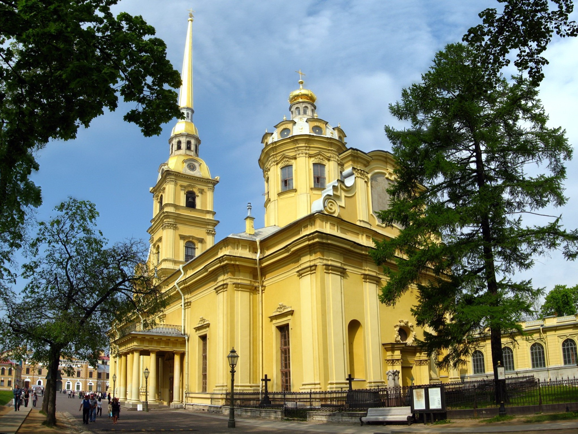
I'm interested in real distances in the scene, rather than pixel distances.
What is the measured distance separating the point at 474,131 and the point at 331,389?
12.0m

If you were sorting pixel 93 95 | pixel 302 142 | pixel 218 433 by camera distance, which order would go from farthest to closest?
pixel 302 142, pixel 218 433, pixel 93 95

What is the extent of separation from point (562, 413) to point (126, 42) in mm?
14433

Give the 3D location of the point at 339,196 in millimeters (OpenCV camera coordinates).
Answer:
(2627, -1075, 26531)

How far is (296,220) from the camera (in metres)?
24.8

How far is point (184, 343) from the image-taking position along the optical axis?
102 feet

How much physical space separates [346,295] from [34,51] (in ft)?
59.5

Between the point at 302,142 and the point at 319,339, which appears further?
the point at 302,142

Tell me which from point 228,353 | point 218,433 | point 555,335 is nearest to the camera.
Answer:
point 218,433

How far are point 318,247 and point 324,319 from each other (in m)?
3.28

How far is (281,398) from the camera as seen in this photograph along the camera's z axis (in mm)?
22781

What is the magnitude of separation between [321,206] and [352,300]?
4902 mm

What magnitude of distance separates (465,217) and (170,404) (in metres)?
23.3

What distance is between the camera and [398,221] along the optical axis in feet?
63.0

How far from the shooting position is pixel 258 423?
20.0 m

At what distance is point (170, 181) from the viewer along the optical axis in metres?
44.3

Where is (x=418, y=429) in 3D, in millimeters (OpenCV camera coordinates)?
(3876, 6352, 15131)

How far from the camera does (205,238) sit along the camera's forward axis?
44690 millimetres

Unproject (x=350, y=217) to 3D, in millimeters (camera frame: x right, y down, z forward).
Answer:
(3247, 38, 26874)

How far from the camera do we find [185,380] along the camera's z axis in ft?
99.5

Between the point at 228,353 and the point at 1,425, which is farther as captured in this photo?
the point at 228,353

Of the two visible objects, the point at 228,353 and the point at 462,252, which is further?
the point at 228,353

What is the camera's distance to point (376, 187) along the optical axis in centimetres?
2931
